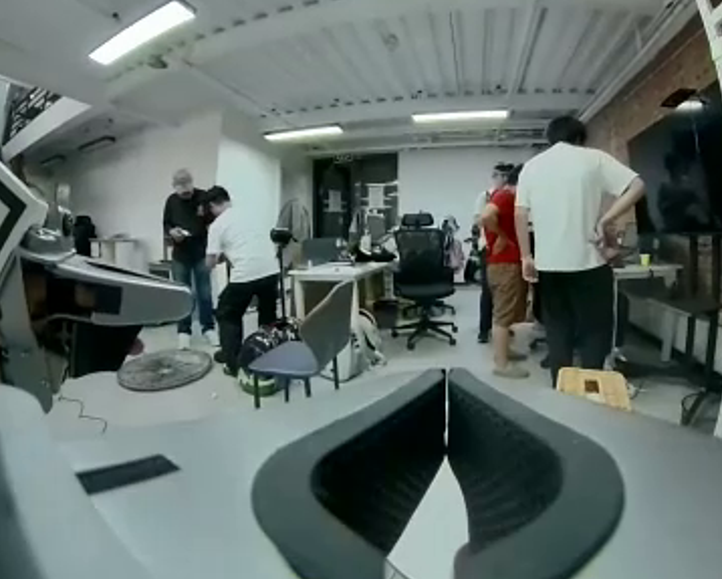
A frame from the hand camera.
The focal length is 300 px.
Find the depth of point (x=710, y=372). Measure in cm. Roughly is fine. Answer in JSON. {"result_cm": 102}
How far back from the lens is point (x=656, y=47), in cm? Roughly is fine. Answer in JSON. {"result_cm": 115}
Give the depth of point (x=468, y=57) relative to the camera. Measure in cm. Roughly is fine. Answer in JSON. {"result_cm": 254}
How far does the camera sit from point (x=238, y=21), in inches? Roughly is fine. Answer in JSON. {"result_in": 87}
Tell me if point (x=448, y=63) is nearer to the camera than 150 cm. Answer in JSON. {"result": false}
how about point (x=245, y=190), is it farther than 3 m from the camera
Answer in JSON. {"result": true}
